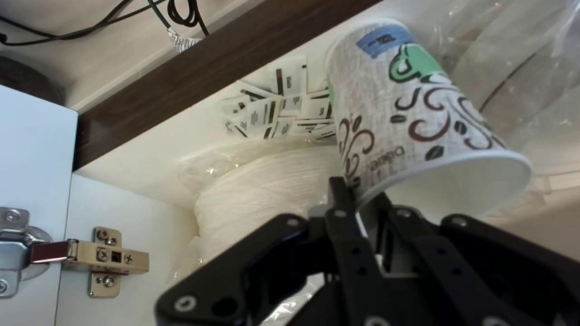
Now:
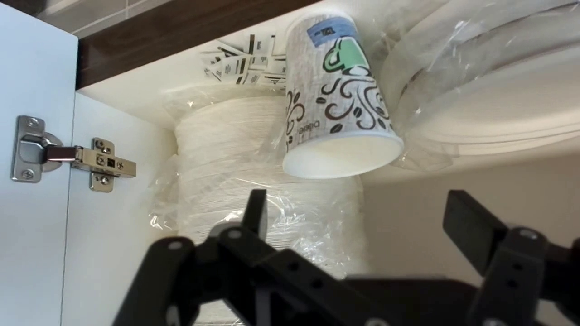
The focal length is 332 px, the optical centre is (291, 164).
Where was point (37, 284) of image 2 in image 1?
out of view
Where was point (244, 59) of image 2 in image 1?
[273, 102]
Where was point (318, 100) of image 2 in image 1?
[393, 119]
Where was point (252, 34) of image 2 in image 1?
[278, 69]
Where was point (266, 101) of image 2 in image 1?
[302, 154]
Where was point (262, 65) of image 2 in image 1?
[294, 110]
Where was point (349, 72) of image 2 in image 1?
[429, 80]
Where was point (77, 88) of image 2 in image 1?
[74, 170]
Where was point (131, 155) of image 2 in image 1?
[142, 246]
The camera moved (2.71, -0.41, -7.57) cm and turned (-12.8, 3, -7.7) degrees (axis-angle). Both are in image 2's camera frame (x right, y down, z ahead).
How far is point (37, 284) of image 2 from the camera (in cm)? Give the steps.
Match in image 1: out of view, so can't triangulate
Depth ~ 26.6 cm
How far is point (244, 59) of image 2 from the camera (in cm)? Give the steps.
Match in image 1: (273, 102)
Lens distortion: small
With the camera's turn undone = (273, 102) rotated by (12.8, -3, 7.7) degrees = (268, 17)
Shift in y = 17 - 59 = -42 px
Pixels from centre = 17 - 164 = -147 px
Depth = (focal length * move down - pixels from centre * move ahead) / shift = (332 * (-0.41) - (-147) * (-7.57)) / (-42) = (-136.12 - 1112.79) / (-42) = -1248.91 / (-42) = 29.7 cm
